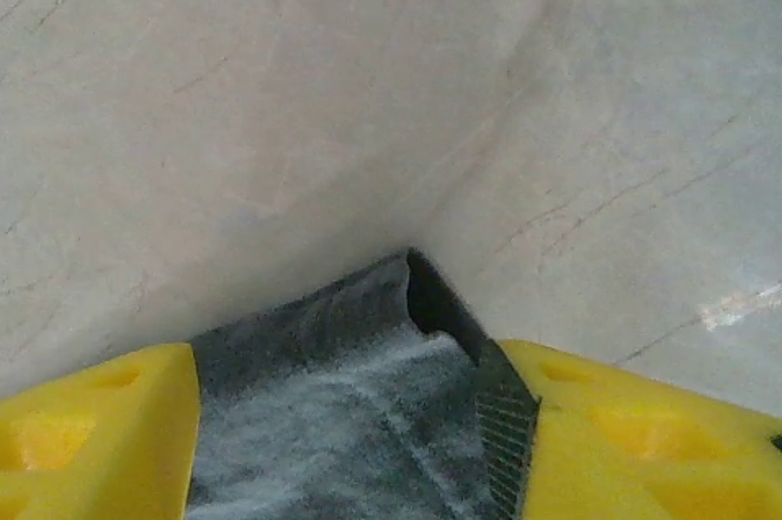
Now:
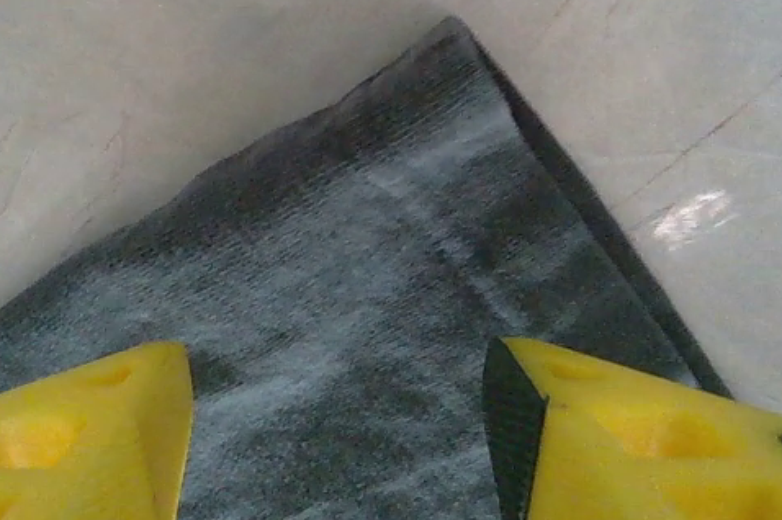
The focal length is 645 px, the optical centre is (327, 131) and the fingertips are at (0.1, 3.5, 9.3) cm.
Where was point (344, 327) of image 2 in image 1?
[300, 468]
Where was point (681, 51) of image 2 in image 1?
[603, 290]
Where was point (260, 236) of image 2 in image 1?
[232, 404]
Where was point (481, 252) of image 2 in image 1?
[419, 427]
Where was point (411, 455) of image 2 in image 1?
out of view
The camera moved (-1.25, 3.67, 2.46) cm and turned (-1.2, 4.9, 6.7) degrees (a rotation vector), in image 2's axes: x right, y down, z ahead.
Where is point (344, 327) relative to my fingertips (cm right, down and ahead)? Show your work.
Same point in image 1: (300, 468)
Lens distortion: small
Without the rotation = (300, 468) rotated by (1.2, -4.9, -6.7) degrees = (284, 457)
Disparity in y = 457 - 327 = 130 px
Pixels from centre = 457 - 131 = 326 px
Depth = (focal length * move down - pixels from centre * move ahead) / disparity = (645 * 3.67 - 326 * 2.46) / 130 = (2367.15 - 801.96) / 130 = 1565.19 / 130 = 12.0 cm
Right of the camera = (x - centre x) * depth / focal length = (344 - 327) * 12.0 / 645 = 0.3 cm
Down from the camera = (y - centre y) * depth / focal length = (327 - 131) * 12.0 / 645 = 3.6 cm
From the fingertips = (right, down, depth) - fingertips = (0.3, 3.6, 12.0) - (0.1, 3.5, 9.3) = (0.2, 0.1, 2.7) cm
Between the fingers? no
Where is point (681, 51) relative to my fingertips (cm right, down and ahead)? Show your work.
Same point in image 1: (603, 290)
Lens distortion: small
Without the rotation = (603, 290) rotated by (1.2, -4.9, -6.7) degrees = (554, 242)
Disparity in y = 242 - 51 = 191 px
Pixels from centre = 242 - 131 = 111 px
Depth = (focal length * move down - pixels from centre * move ahead) / disparity = (645 * 3.67 - 111 * 2.46) / 191 = (2367.15 - 273.06) / 191 = 2094.09 / 191 = 11.0 cm
Right of the camera = (x - centre x) * depth / focal length = (681 - 327) * 11.0 / 645 = 6.0 cm
Down from the camera = (y - centre y) * depth / focal length = (51 - 131) * 11.0 / 645 = -1.4 cm
From the fingertips = (right, down, depth) - fingertips = (6.0, -1.4, 11.0) - (0.1, 3.5, 9.3) = (5.9, -4.9, 1.7) cm
Between the fingers? no
